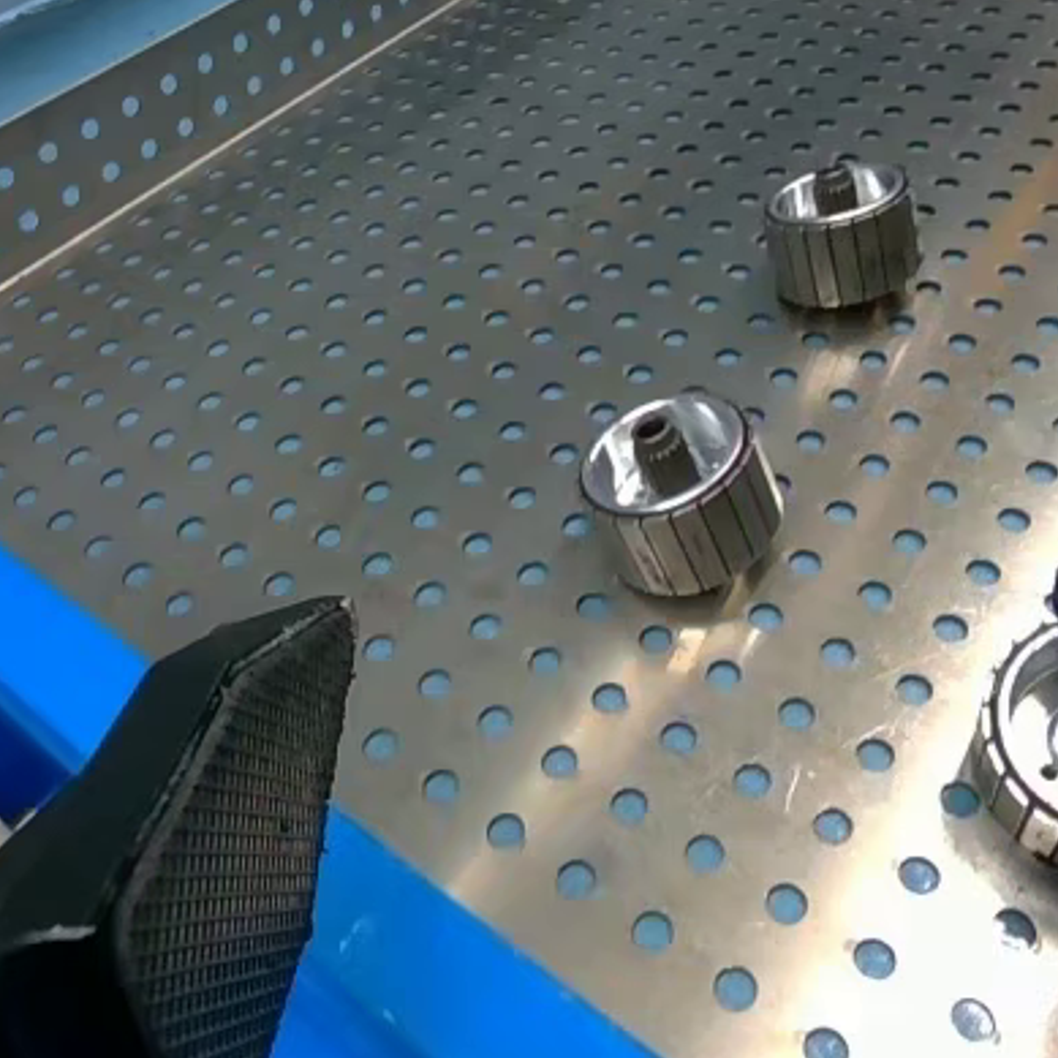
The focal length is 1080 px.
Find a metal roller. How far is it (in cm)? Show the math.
Position in the image: (675, 480)
Endpoints: (601, 535), (762, 455)
Size in the image = √((762 − 601)² + (535 − 455)²) = 180 px
Real size ≈ 3.5 cm
Distance = focal length × real size / size in the image = 1080 × 3.5 / 180 = 21.0 cm
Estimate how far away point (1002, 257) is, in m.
0.282
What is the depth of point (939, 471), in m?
0.231
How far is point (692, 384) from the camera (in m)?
0.262
